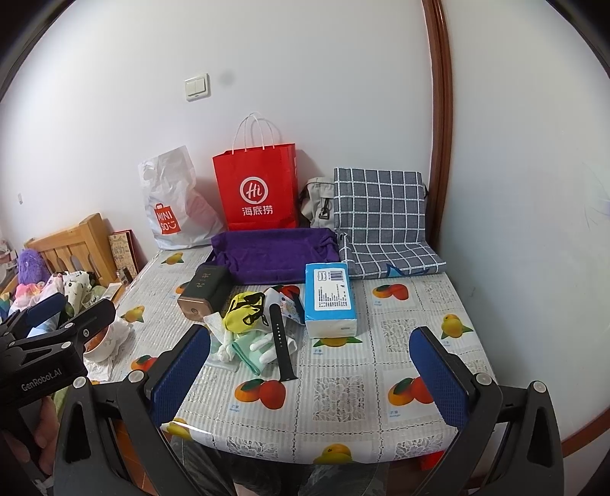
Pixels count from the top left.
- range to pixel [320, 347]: 40 centimeters.
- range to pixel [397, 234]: 63 centimeters.
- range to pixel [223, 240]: 67 centimeters.
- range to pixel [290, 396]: 32 centimeters.
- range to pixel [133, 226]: 83 centimeters.
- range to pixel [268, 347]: 37 centimeters.
